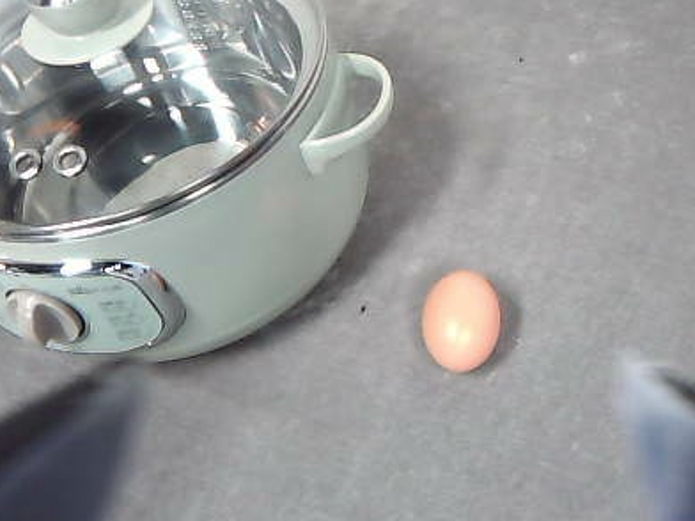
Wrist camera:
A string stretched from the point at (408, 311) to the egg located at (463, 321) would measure 6 centimeters.
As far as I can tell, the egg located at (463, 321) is 42 centimeters from the camera.
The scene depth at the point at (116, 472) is 12 centimeters.
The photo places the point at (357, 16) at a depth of 64 centimeters.
